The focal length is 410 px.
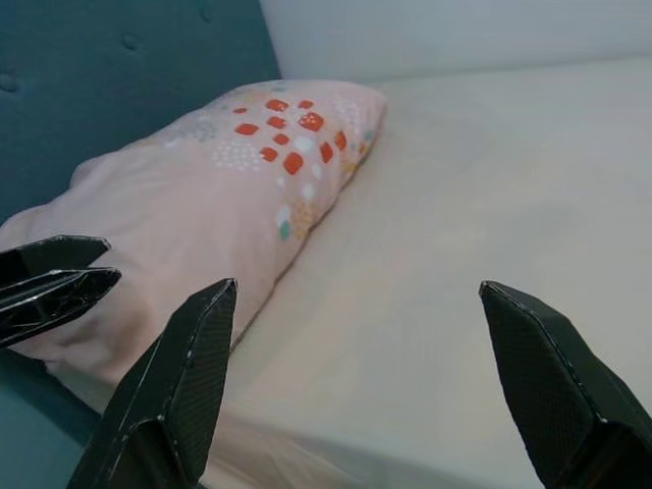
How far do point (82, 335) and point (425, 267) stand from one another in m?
0.346

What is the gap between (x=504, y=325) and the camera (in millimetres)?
99

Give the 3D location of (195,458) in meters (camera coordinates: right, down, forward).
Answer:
(-0.024, 0.041, 0.076)

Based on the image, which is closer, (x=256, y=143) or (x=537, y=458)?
(x=537, y=458)

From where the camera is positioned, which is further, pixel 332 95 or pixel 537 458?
pixel 332 95

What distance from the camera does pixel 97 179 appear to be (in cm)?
48.4

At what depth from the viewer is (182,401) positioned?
0.238ft

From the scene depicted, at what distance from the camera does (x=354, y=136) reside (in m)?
0.634

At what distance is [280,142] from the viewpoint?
0.538 meters

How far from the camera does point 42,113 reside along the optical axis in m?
0.567

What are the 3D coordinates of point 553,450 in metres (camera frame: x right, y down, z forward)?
(0.043, 0.040, 0.077)

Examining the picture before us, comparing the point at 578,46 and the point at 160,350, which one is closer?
the point at 160,350

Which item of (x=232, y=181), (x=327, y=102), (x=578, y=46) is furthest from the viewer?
(x=578, y=46)

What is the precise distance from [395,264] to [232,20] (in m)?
0.709

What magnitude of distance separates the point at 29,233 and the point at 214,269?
0.211 m

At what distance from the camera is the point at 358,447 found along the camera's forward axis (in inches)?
12.46

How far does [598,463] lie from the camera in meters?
0.069

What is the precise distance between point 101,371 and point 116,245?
0.114 meters

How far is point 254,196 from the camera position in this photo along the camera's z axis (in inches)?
18.40

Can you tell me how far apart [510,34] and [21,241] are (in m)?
0.934

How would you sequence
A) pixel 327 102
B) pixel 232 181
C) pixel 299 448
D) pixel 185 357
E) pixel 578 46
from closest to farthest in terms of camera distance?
pixel 185 357
pixel 299 448
pixel 232 181
pixel 327 102
pixel 578 46

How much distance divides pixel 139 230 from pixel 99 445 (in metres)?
0.364

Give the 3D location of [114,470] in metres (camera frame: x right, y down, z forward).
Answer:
(-0.031, 0.034, 0.061)
